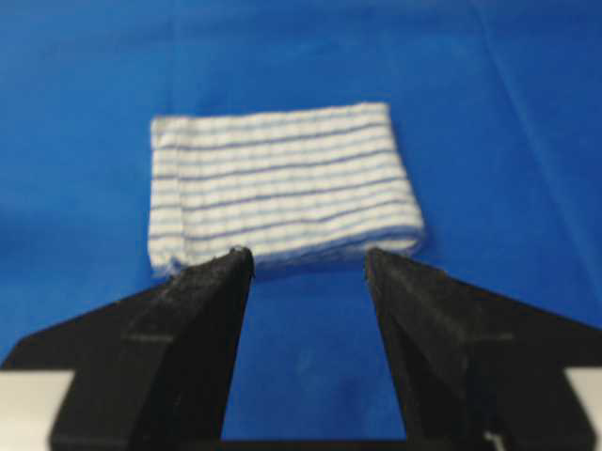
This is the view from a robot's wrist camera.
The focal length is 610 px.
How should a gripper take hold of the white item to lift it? Pinch an edge or corner gently
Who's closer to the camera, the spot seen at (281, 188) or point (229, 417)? point (229, 417)
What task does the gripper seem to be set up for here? Folding or picking up cloth
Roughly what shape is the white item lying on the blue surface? Roughly rectangular
